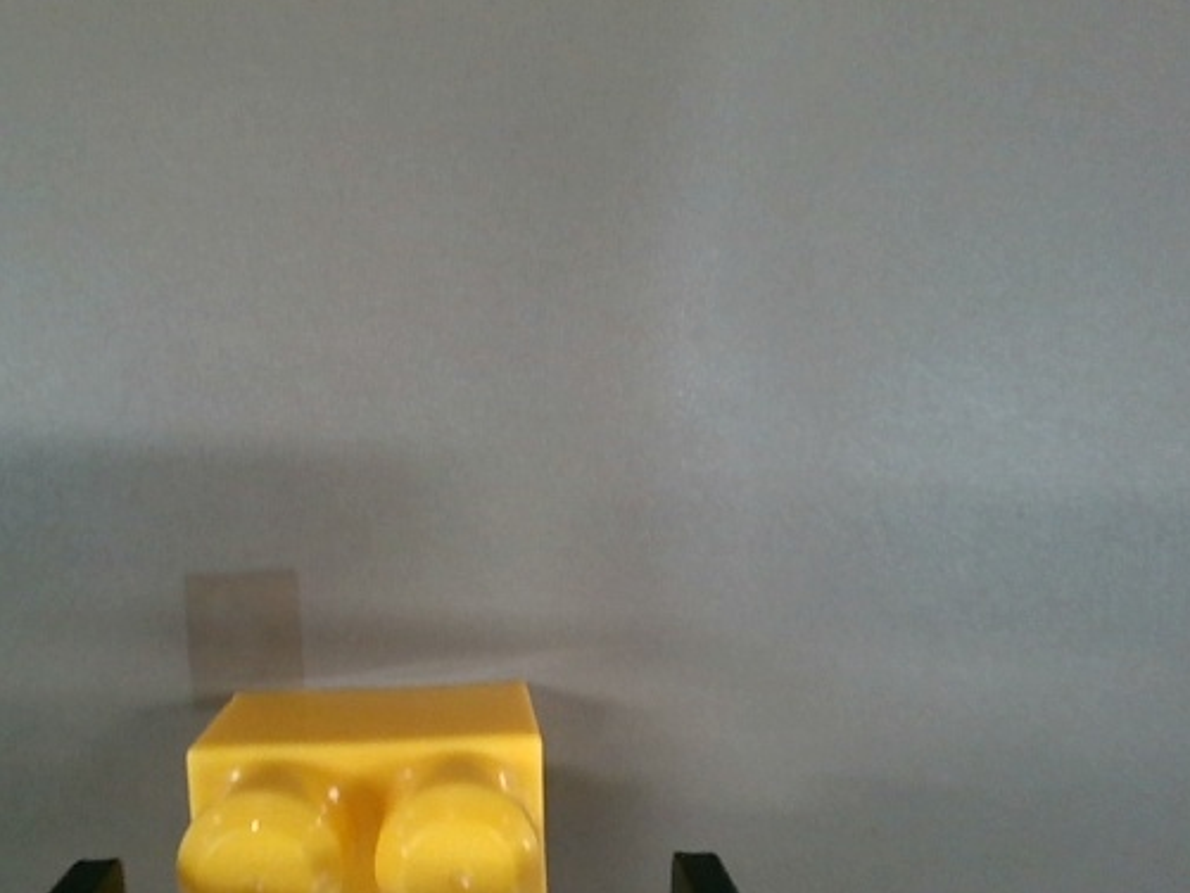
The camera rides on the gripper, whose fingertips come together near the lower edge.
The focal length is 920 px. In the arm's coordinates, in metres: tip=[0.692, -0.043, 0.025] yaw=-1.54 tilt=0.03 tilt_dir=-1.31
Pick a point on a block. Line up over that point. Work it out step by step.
Block: pixel (366, 815)
Where the gripper would land: (403, 873)
Offset right in the picture: about -0.007 m
Offset up in the picture: about 0.011 m
Picture right, in the arm's axes = (cos(yaw), sin(yaw)) = (cos(-1.54), sin(-1.54)) = (0.031, -1.000)
Picture up, in the arm's axes = (-sin(yaw), cos(yaw)) = (1.000, 0.031)
Move = offset right * picture right + offset up * picture up = -0.007 * (0.031, -1.000) + 0.011 * (1.000, 0.031) = (0.011, 0.007) m
Goal = tip + move = (0.692, -0.043) + (0.011, 0.007) = (0.703, -0.036) m
Length of the move = sqrt(0.011^2 + 0.007^2) = 0.013 m
Lined up before moving (within 0.02 m)? 0.013 < 0.02, so yes
